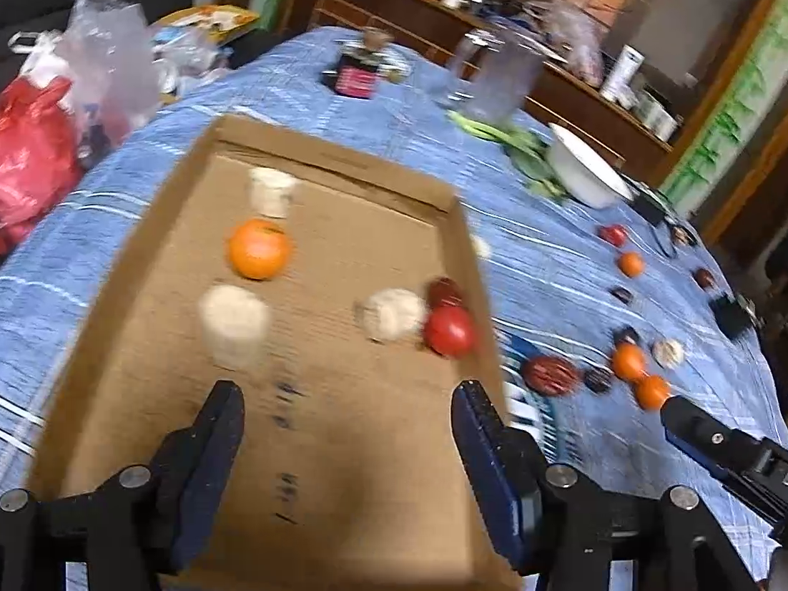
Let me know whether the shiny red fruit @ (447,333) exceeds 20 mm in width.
yes
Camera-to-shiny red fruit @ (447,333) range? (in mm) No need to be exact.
258 mm
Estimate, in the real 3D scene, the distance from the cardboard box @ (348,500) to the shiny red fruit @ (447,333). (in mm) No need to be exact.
117 mm
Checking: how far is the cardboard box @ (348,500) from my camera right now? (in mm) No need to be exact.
187 mm
